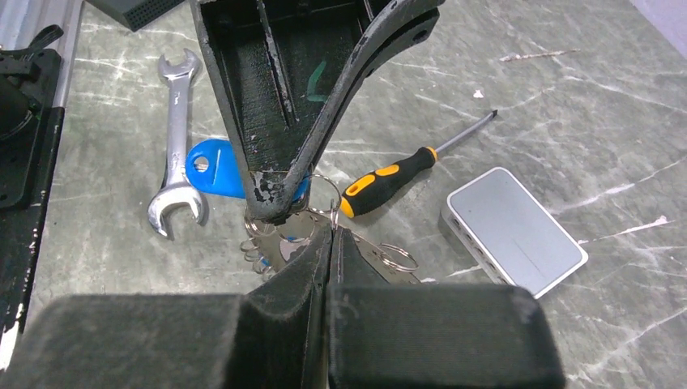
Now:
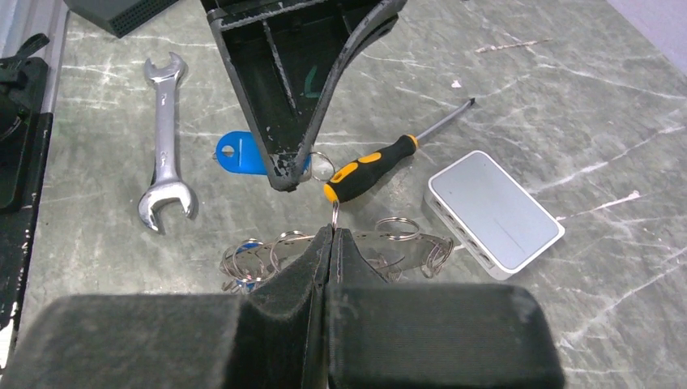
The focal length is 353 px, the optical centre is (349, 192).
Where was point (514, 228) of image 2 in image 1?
[535, 251]
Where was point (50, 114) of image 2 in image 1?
[62, 109]
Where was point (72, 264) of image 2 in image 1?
[79, 267]
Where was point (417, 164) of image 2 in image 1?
[435, 177]
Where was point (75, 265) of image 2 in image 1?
[82, 268]
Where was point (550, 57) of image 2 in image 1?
[577, 69]
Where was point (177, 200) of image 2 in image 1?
[187, 205]
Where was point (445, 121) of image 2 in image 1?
[465, 133]
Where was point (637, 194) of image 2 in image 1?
[664, 220]
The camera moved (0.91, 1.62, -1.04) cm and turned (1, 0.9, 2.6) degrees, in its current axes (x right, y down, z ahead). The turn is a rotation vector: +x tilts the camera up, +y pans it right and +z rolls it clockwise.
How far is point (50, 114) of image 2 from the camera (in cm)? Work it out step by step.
Same point in image 1: (62, 109)
Lens distortion: small
With the camera's turn undone = (62, 109) rotated by (-1, -0.9, -2.6) degrees = (50, 128)
Shift in y = 128 − 114 = 14 px
Pixels from centre = 128 − 192 = -64 px
Depth = (focal length × move down − pixels from centre × move ahead) ÷ shift = (353 × 1.62 − (-64) × (-1.04)) ÷ 14 = (571.86 − 66.56) ÷ 14 = 505.3 ÷ 14 = 36.1 cm
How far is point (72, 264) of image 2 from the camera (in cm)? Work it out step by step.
Same point in image 1: (79, 267)
Lens distortion: small
With the camera's turn undone = (79, 267) rotated by (-1, -0.9, -2.6) degrees = (73, 287)
Shift in y = 287 − 264 = 23 px
Pixels from centre = 287 − 192 = 95 px
Depth = (focal length × move down − pixels from centre × move ahead) ÷ shift = (353 × 1.62 − 95 × (-1.04)) ÷ 23 = (571.86 − (-98.8)) ÷ 23 = 670.66 ÷ 23 = 29.2 cm
